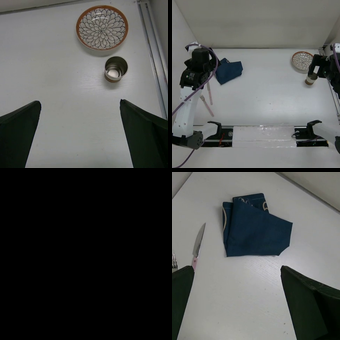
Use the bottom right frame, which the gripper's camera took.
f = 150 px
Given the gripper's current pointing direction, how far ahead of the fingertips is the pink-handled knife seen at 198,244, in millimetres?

about 239 mm

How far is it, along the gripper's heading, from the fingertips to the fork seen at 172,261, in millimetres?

about 181 mm

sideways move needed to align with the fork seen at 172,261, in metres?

0.21 m left

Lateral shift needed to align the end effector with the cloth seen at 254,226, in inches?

2 in right

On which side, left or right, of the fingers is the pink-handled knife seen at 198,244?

left

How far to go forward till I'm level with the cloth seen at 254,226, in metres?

about 0.29 m

